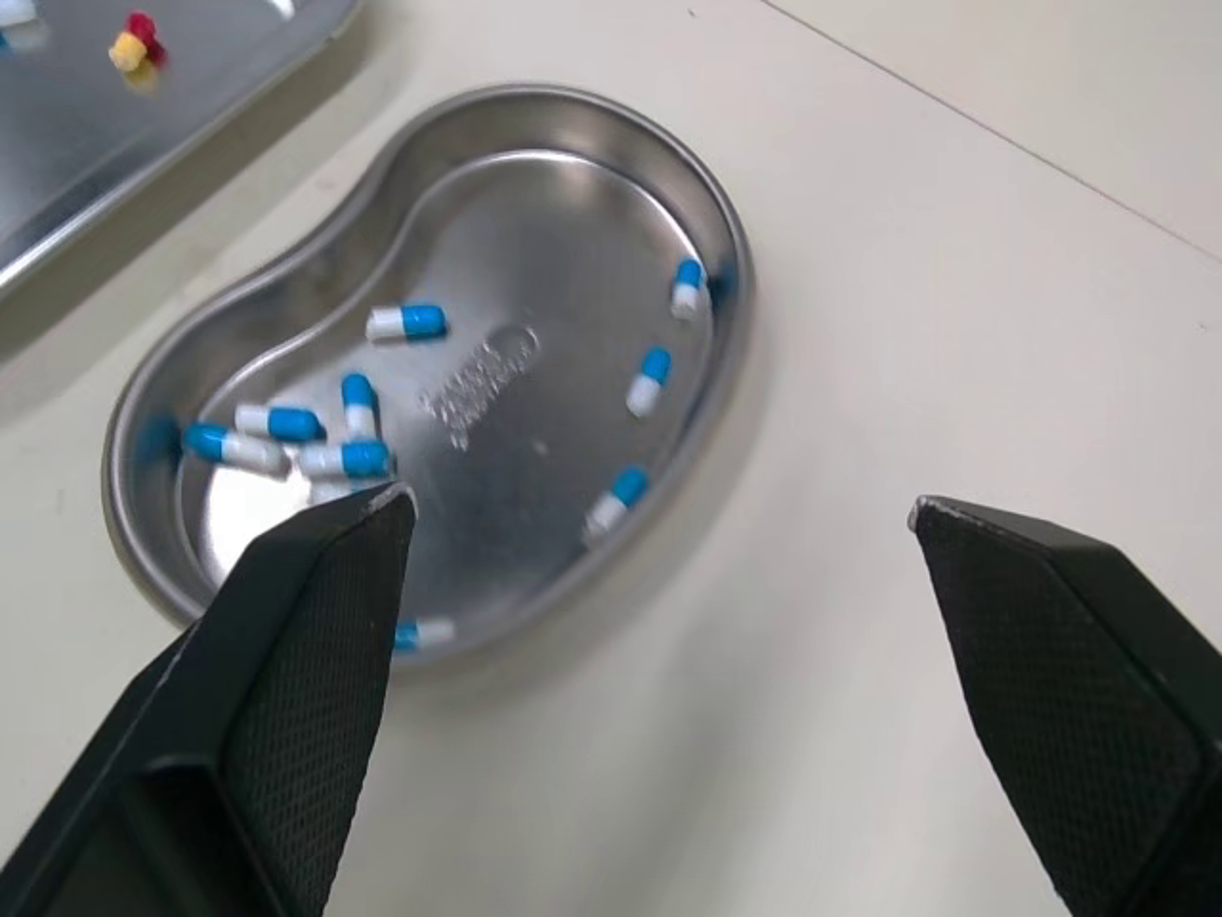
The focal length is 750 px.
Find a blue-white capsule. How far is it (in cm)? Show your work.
Pixel: (294, 425)
Endpoints: (234, 420), (324, 427)
Apparent span = √((324 - 234)² + (427 - 420)²) = 90 px
True span ≈ 2.2 cm
Distance = focal length · true span / apparent span = 750 · 2.2 / 90 = 18.3 cm
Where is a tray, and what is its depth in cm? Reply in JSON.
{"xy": [541, 211], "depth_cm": 22.7}
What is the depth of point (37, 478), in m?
0.182
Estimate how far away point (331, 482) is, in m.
0.187
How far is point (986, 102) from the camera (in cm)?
27.8
